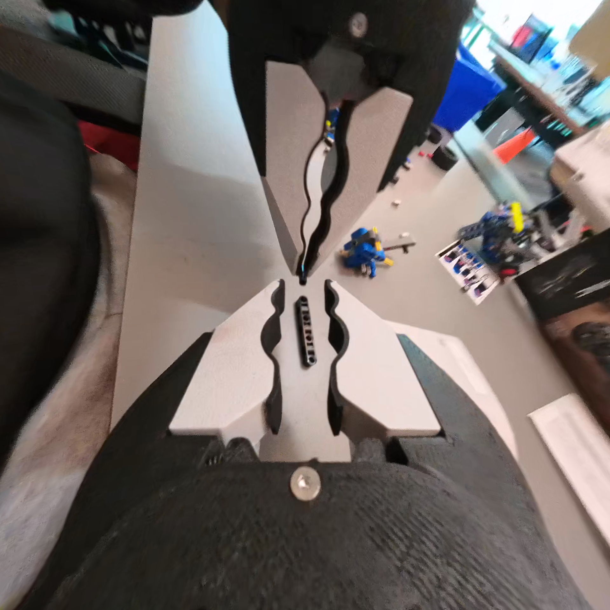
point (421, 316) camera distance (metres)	0.259
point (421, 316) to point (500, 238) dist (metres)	0.196
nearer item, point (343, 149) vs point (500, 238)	point (343, 149)
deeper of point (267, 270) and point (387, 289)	point (387, 289)
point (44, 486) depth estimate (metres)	0.147
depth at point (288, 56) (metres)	0.097
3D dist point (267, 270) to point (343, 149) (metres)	0.112
